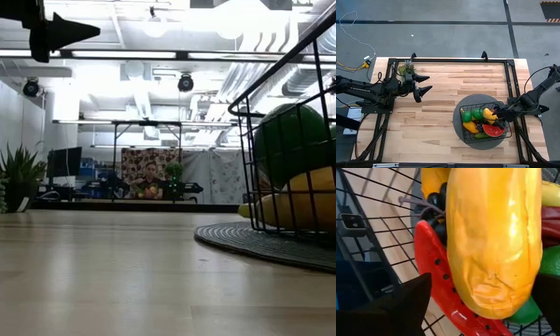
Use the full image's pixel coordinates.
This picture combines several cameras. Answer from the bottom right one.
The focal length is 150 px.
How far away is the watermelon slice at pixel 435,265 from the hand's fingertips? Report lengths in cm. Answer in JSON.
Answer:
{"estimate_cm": 4}
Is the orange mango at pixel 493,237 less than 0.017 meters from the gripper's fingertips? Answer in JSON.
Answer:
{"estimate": false}
